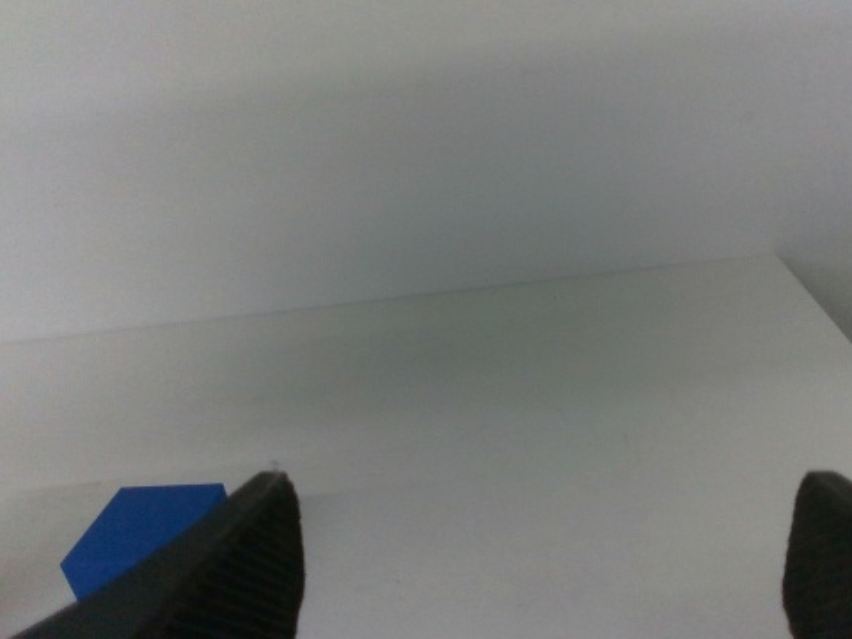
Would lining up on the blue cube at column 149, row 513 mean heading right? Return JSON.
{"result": false}
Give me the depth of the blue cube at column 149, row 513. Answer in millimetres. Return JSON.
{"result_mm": 352}
